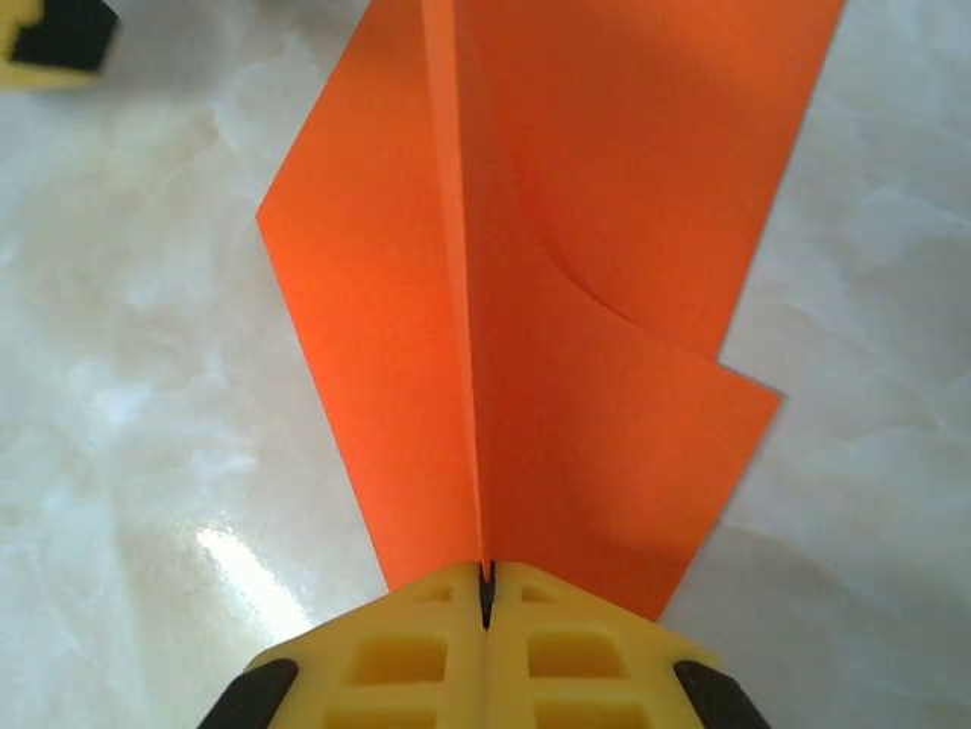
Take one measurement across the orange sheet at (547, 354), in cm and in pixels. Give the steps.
True size ≈ 11.2 cm
Edge pixels: (265, 200), (745, 462)
Size in pixels = sqrt((745 - 265)^2 + (462 - 200)^2) = 547 px
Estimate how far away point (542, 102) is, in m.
0.121
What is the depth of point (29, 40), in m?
0.114
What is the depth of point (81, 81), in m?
0.122
